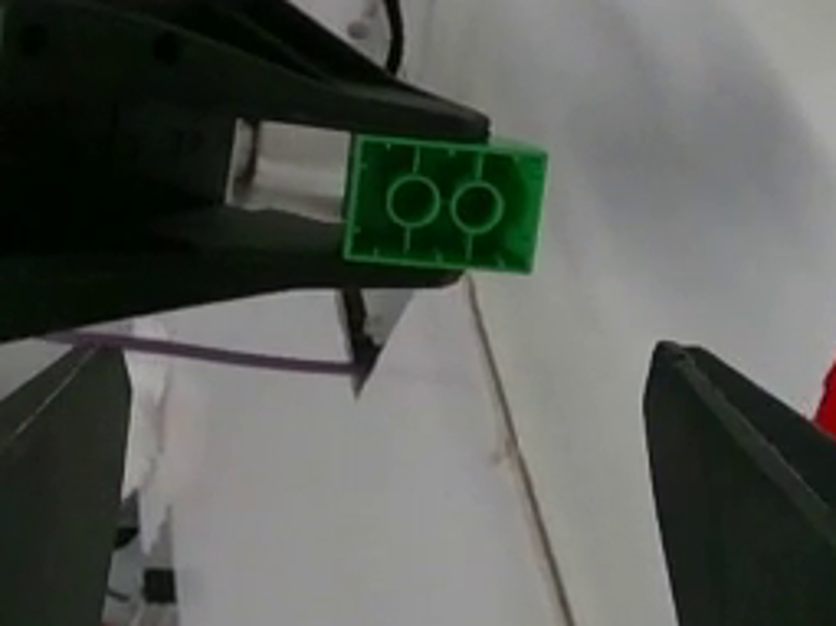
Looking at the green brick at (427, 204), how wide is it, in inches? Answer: Best guess: 1.2 in.
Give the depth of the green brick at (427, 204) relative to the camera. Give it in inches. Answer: Roughly 12.4 in from the viewpoint.
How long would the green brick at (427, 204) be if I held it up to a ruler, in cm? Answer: About 4.7 cm.
